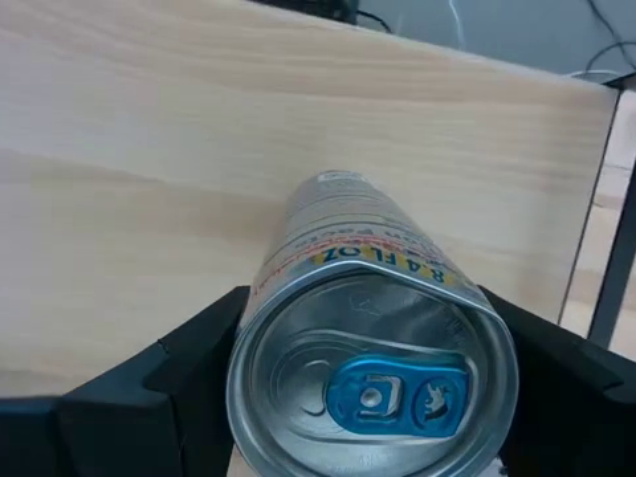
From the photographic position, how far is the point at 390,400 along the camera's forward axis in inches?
2.96

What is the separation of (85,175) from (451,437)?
0.197 meters

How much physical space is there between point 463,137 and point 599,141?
0.070 meters

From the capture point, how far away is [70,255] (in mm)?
211

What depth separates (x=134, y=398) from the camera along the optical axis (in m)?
0.057

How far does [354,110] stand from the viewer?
0.207m

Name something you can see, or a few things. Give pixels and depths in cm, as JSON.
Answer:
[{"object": "canned beverage", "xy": [370, 357], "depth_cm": 7.3}]

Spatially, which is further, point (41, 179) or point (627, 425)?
point (41, 179)

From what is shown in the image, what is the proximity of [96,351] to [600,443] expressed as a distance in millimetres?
223

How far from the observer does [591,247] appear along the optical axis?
21.8 centimetres

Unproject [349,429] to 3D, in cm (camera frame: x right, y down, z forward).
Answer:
(0.6, 3.4, 7.7)

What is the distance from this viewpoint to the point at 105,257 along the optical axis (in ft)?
0.696

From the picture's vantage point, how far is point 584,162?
21.2 centimetres

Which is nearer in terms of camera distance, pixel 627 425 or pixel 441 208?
pixel 627 425

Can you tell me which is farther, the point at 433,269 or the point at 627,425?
the point at 433,269

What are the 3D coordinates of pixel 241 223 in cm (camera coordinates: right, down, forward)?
(-3.7, -0.7, 21.3)

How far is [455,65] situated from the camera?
0.674 ft
